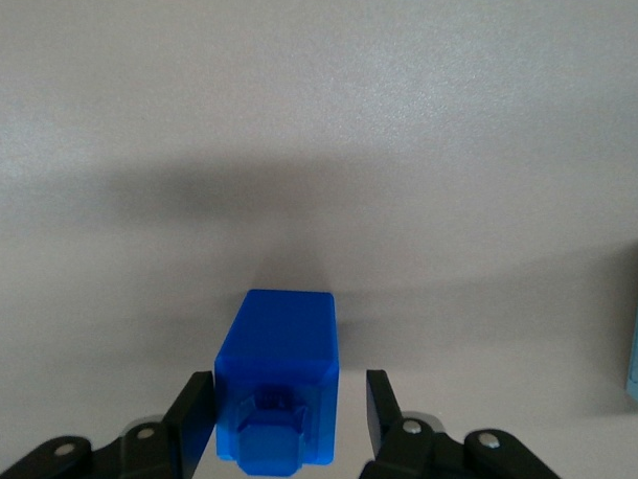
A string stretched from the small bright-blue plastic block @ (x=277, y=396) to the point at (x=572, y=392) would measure 17.8 centimeters.
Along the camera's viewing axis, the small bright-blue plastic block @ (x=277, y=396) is 14.0 centimeters out.
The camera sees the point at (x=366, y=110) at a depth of 18.8 centimeters.
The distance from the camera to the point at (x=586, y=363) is 21.8 centimeters.
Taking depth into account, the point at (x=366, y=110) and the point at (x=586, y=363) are 18.0 centimeters apart.
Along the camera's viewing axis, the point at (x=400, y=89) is 18.6 centimeters out.
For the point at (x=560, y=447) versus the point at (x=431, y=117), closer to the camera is the point at (x=431, y=117).
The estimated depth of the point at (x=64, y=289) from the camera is 20.9 centimeters.
